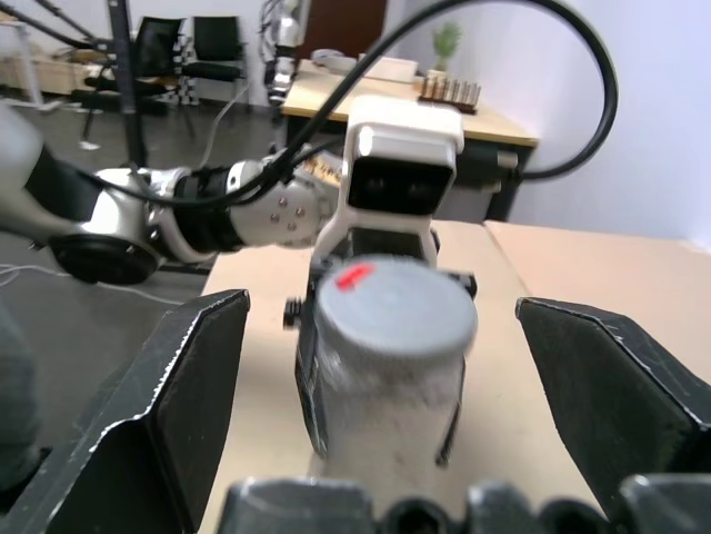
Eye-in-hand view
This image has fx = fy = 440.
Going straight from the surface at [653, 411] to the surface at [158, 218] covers 29 cm.
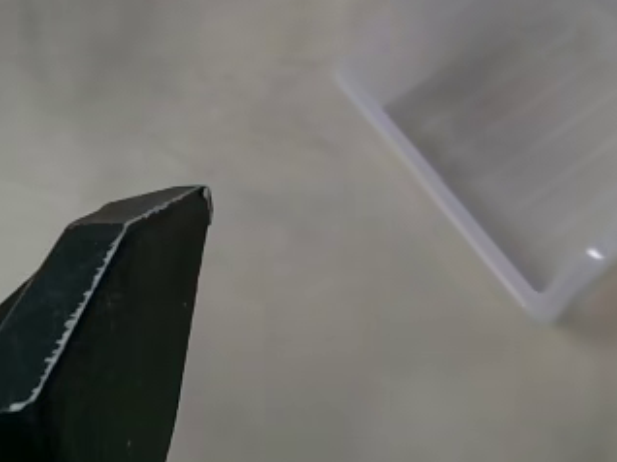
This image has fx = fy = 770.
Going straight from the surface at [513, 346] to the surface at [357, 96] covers 10 cm.
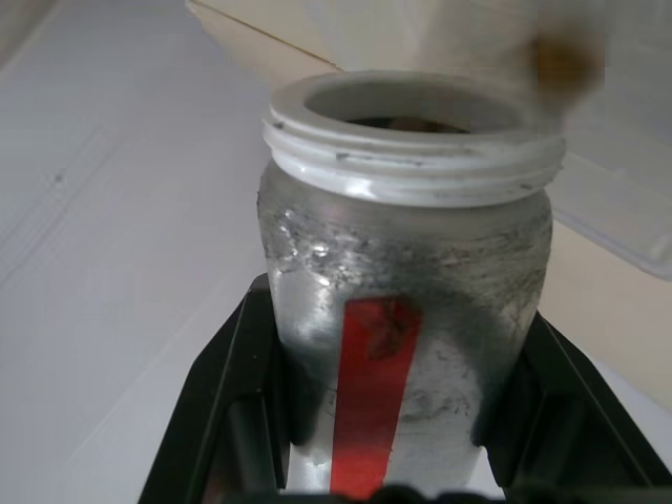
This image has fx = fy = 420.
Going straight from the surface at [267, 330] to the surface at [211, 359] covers 1 cm.
